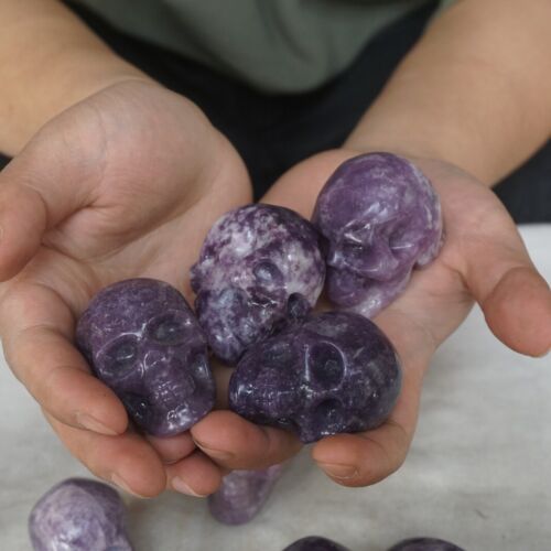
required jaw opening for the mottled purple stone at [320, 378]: 34 millimeters.
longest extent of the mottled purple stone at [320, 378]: 50 millimeters.
